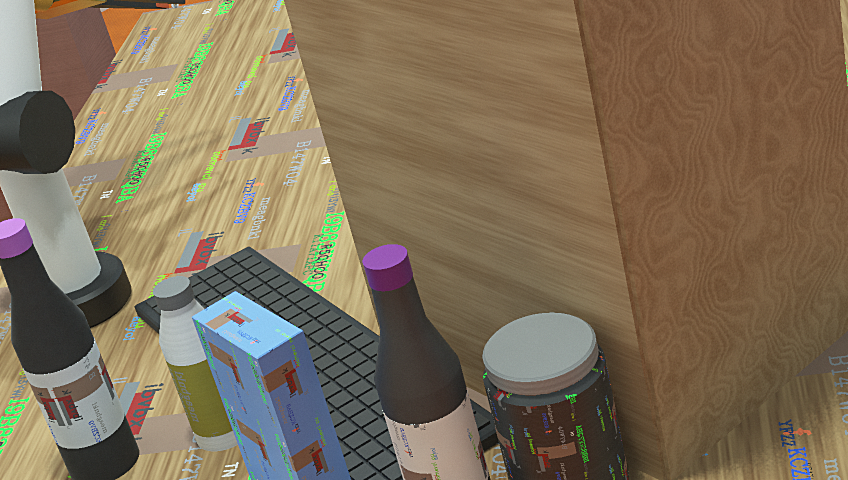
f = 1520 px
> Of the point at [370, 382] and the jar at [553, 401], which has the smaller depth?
The jar at [553, 401].
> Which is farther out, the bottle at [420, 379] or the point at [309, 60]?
The point at [309, 60].
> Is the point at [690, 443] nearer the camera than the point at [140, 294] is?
Yes.
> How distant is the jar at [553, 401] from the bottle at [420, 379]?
~90 mm.
